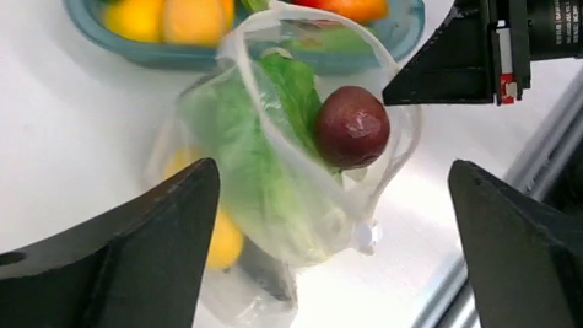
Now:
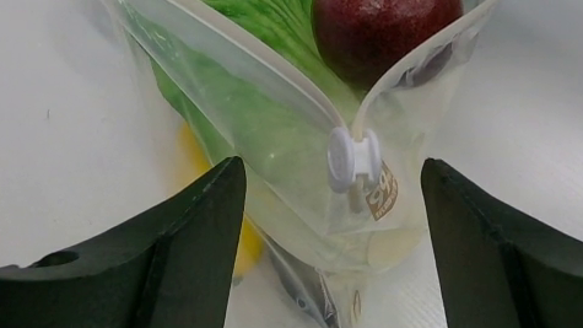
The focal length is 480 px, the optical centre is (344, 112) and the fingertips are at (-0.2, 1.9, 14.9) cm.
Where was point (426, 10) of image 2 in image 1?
[376, 130]
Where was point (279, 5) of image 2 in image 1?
[289, 113]
